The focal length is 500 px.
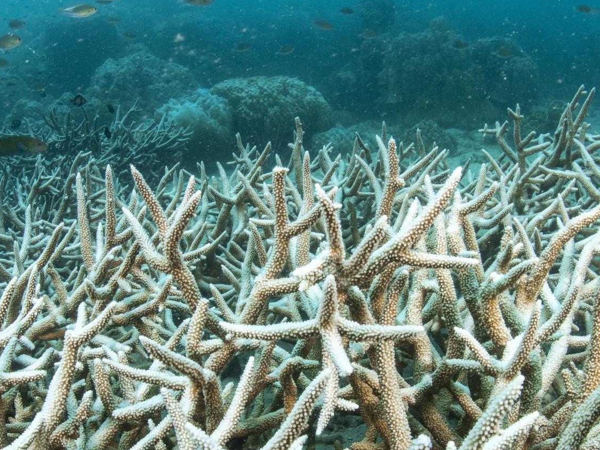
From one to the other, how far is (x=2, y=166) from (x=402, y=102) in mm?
12529

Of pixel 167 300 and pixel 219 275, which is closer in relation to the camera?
pixel 167 300

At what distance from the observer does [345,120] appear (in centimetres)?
1554

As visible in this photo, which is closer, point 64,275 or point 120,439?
point 120,439

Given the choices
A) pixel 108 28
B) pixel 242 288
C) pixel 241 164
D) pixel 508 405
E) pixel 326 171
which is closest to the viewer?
pixel 508 405

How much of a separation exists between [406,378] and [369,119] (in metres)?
14.3

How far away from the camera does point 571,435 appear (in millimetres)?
1386

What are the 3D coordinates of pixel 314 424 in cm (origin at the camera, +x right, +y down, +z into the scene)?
(5, 82, 204)

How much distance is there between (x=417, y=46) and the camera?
628 inches

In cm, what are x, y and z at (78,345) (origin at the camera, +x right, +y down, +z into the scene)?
(-70, 38, 149)

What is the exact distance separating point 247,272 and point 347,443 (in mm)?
849

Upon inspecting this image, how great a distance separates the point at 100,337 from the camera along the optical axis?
1980 millimetres

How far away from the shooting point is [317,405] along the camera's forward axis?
70.1 inches

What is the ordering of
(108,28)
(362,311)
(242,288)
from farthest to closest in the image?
1. (108,28)
2. (242,288)
3. (362,311)

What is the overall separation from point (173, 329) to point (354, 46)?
71.4 feet

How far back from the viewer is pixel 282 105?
36.1 ft

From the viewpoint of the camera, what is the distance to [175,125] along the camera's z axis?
903cm

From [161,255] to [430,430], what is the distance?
3.66ft

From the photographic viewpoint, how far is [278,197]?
150cm

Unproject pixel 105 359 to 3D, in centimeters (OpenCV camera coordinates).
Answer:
(-71, 49, 173)

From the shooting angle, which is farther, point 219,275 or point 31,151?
point 31,151

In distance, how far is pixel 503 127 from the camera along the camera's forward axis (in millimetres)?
4672

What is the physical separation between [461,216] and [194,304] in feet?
3.79
